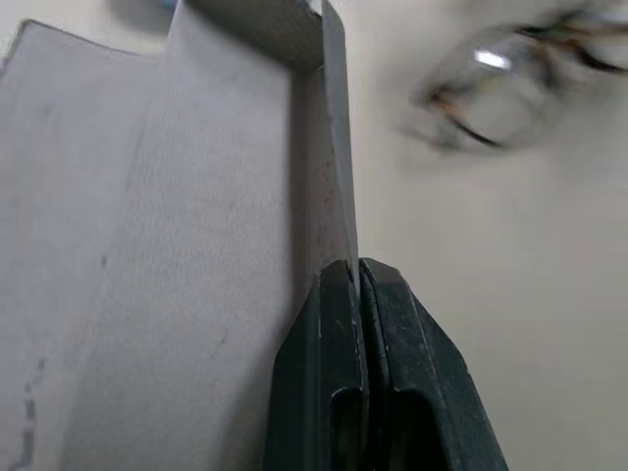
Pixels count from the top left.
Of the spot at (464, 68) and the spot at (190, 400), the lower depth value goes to the spot at (190, 400).
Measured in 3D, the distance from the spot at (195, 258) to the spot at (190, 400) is 3.4 cm.
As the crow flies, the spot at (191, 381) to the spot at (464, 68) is 17.8 cm.
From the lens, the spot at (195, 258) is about 9.9 cm away.
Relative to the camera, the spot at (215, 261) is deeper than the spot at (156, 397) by 2.1 cm.
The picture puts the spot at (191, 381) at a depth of 8.3 cm.
